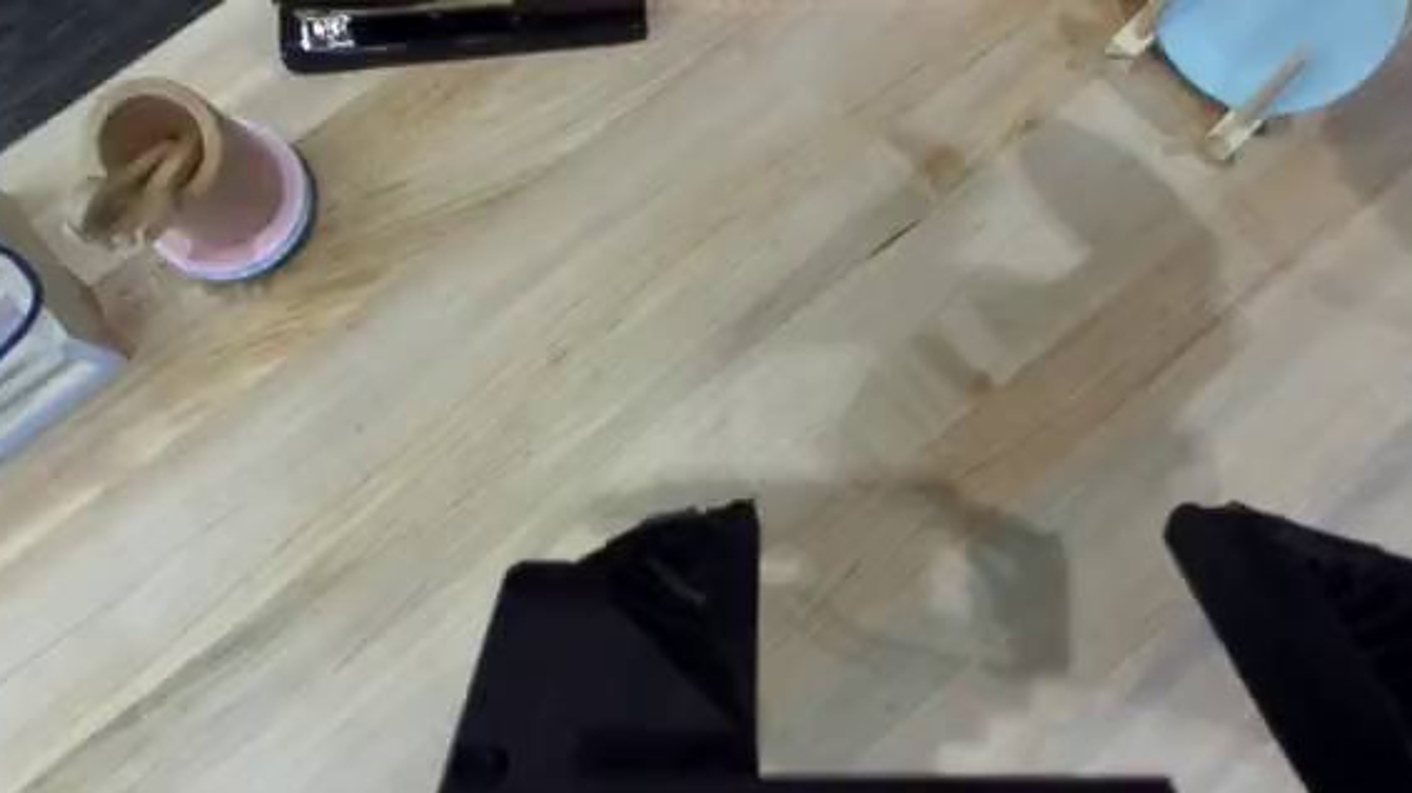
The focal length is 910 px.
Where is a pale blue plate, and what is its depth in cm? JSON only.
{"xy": [1228, 38], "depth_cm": 43.1}
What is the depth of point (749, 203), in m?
0.458
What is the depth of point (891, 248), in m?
0.455
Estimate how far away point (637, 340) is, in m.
0.447
